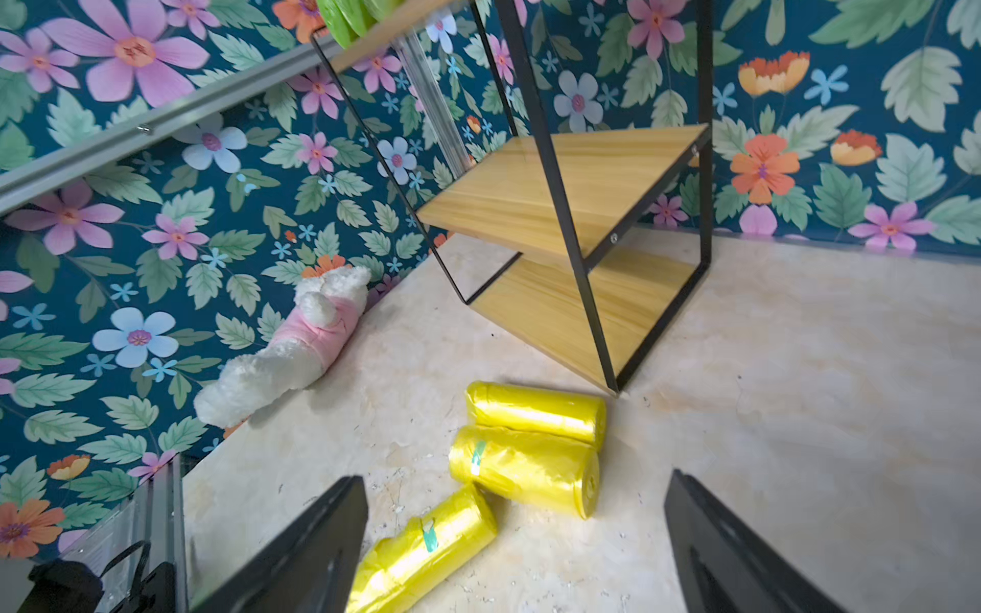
If I want the fingers aimed exactly at the yellow roll @ <406, 563>, how do I shift them without going forward? Reply in plain English.
Before approaching the yellow roll @ <406, 563>, the arm must first move 82 mm left and 214 mm down.
Along the approach axis only, how far from the fingertips to the yellow roll @ <406, 563>? Reply in plain English.
Ignoring sideways offset, the yellow roll @ <406, 563> is ahead of the fingertips along the approach axis by 95 mm.
